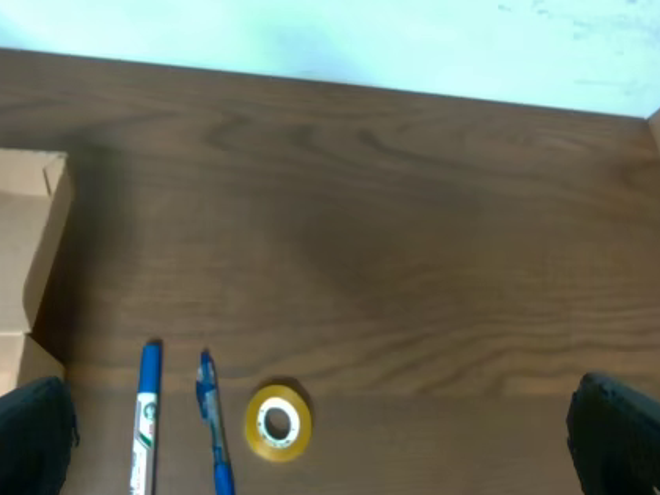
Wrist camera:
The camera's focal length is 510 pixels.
How wide does the hand have to open to take the yellow tape roll at (282, 450) (cm)? 5.3
Estimate depth: the yellow tape roll at (282, 450). Use cm. 40.0
Range to the marker at (145, 415) (cm)? 39.3
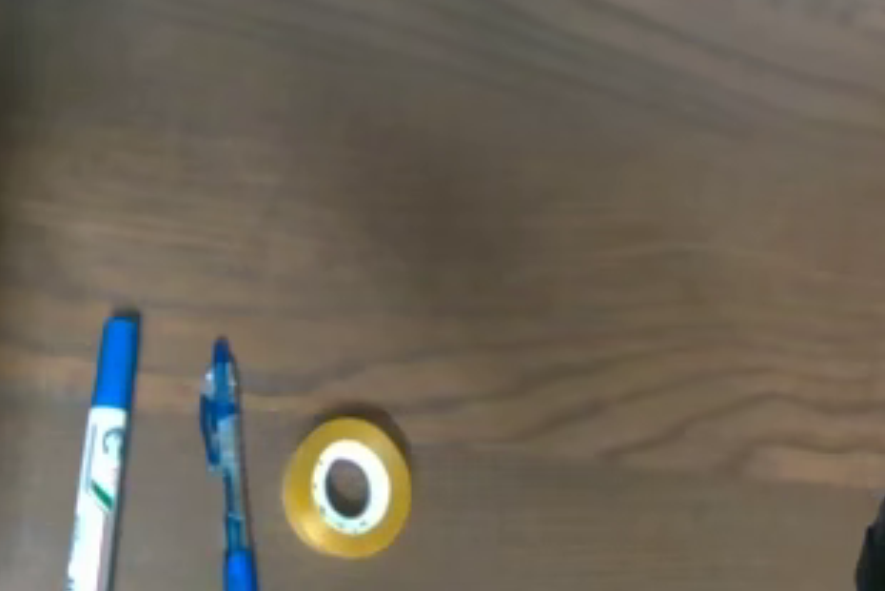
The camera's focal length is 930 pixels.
Estimate depth: the yellow tape roll at (349, 535). Use cm. 39.1
Range to the marker at (109, 418) (cm)? 38.2
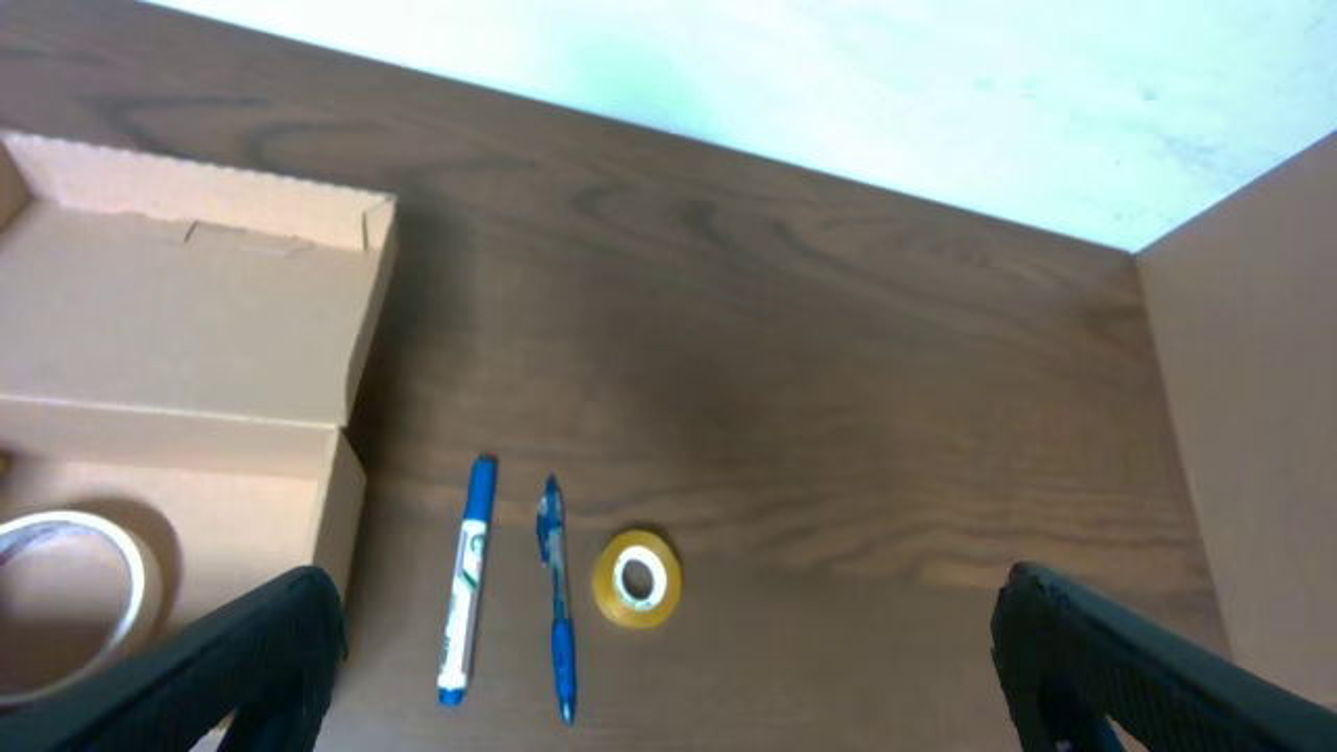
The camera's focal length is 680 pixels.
Estimate depth: the marker at (466, 585). Use cm. 39.7
Range to the blue pen at (550, 504) (cm)? 43.7
